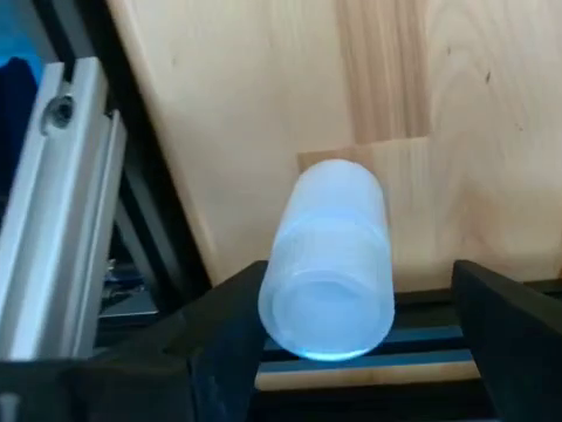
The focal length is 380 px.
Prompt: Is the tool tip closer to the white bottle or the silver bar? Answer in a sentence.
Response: Out of the white bottle and the silver bar, the TCP is closer to the white bottle.

